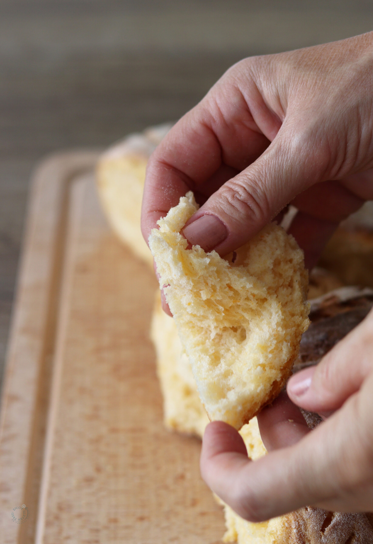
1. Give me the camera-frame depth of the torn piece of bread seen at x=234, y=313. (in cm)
About 30.4 centimeters
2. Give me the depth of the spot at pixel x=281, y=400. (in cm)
About 29.6 centimeters
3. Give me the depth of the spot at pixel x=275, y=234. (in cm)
About 31.2 centimeters
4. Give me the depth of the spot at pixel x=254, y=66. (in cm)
About 32.1 centimeters
